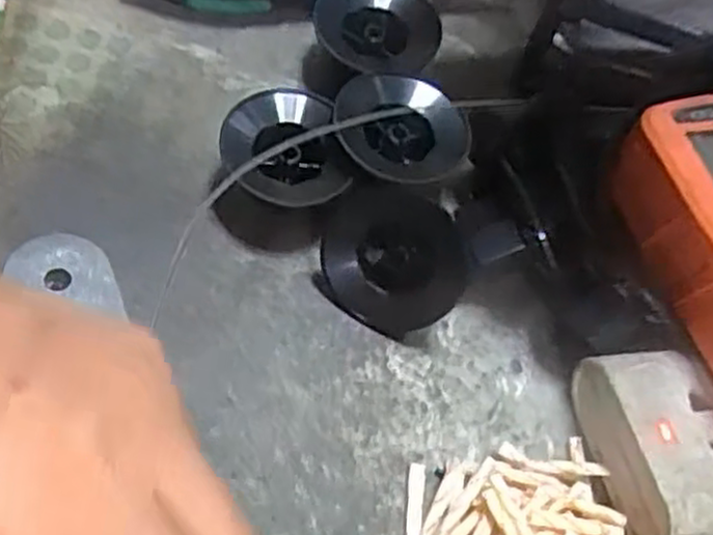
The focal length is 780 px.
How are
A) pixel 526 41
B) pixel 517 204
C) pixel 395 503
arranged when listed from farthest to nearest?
pixel 526 41
pixel 517 204
pixel 395 503

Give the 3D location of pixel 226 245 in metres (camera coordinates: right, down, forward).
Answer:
(-0.047, -0.007, 0.279)

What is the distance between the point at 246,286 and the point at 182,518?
0.142 meters

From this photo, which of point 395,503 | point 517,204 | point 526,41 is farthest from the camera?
point 526,41

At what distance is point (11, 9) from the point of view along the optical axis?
317 millimetres

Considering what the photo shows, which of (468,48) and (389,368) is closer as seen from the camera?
(389,368)

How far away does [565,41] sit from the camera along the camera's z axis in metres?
0.335

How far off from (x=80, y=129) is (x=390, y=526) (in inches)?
7.15

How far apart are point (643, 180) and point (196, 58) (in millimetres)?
172

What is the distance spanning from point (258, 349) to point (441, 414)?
6.5cm

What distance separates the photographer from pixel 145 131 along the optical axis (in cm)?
29.3

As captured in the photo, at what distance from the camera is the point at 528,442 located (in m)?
0.265

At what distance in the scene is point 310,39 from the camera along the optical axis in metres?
0.328

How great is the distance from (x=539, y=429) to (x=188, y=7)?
212mm

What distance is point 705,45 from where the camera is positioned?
323mm

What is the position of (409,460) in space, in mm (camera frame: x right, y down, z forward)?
(16, 64, 254)

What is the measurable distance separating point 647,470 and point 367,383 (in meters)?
0.088

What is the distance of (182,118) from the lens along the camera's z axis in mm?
297

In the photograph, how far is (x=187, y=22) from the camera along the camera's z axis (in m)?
0.323

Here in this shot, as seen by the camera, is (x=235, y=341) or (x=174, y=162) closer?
(x=235, y=341)

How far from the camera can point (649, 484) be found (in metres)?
0.237

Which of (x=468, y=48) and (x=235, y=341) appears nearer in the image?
(x=235, y=341)

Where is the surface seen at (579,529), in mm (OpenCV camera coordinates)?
(68, 82, 245)
